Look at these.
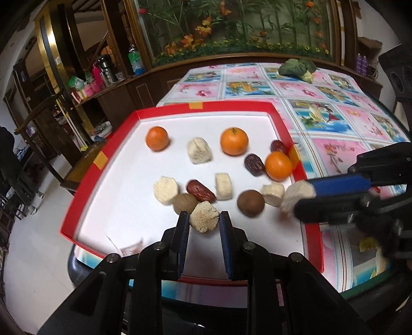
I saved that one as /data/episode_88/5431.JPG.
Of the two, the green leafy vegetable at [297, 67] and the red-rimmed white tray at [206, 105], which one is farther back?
the green leafy vegetable
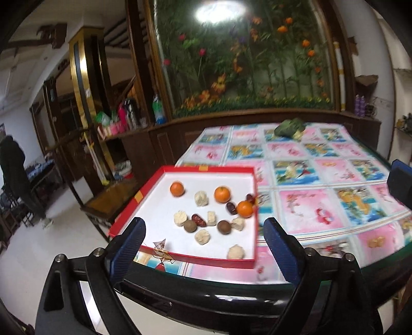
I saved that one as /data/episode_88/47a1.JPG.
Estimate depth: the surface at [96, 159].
1697 millimeters
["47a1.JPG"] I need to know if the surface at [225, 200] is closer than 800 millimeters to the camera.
yes
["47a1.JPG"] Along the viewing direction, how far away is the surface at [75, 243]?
1113 millimeters
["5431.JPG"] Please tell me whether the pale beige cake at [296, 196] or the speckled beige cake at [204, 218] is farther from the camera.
the speckled beige cake
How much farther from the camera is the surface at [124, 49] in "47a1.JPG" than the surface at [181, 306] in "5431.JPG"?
2751 millimeters
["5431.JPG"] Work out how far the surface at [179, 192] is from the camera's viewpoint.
153 millimeters
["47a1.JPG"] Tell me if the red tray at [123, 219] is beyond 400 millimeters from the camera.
no
